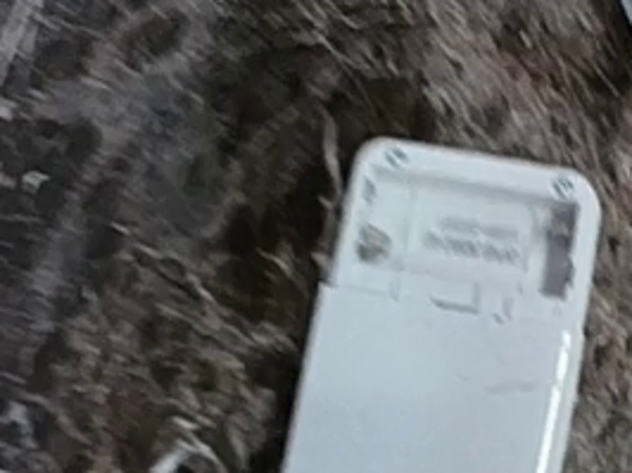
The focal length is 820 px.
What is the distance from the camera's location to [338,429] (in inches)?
6.25

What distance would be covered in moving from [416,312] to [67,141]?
104 millimetres

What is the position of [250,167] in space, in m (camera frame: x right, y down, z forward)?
(-0.016, -0.016, 0.195)

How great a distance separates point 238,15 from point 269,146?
39 millimetres

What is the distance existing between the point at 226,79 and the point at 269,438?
0.290ft

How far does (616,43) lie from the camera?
187mm

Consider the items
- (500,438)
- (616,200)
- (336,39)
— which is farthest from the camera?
(336,39)

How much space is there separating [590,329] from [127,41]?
0.14m

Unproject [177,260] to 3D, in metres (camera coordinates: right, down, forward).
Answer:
(-0.033, 0.005, 0.192)

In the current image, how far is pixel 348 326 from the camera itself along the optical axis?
0.539 ft

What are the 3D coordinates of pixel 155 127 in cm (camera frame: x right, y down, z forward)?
(-4.0, -2.8, 20.2)

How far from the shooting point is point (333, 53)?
0.652ft

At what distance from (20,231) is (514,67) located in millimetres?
130

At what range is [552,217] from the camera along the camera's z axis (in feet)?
0.54

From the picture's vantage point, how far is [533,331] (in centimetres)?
15.7

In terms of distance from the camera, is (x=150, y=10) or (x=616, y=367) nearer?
(x=616, y=367)

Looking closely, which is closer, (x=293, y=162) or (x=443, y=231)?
(x=443, y=231)

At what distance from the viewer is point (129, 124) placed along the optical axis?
0.20m

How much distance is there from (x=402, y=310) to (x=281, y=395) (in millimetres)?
36

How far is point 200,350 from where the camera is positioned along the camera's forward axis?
0.608 feet

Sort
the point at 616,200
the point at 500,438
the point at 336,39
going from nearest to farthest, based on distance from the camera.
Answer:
the point at 500,438 < the point at 616,200 < the point at 336,39

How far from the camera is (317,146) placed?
0.633 ft

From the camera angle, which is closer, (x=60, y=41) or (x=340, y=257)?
(x=340, y=257)
